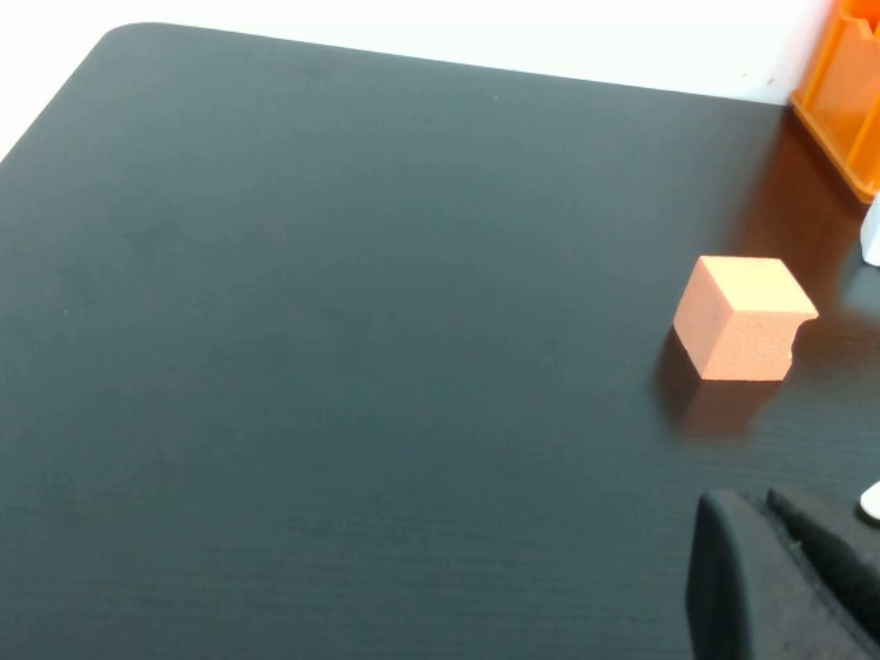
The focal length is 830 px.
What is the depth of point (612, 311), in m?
0.369
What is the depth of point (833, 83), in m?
0.538
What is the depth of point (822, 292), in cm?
40.5
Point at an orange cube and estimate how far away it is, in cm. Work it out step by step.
Position in the image: (744, 308)
Opposite edges: (675, 317), (805, 321)
Size in pixels = √((805 - 675)² + (321 - 317)²) = 130 px
Real size ≈ 5.1 cm
Depth = focal length · real size / size in pixels = 830 · 5.1 / 130 = 32.6 cm
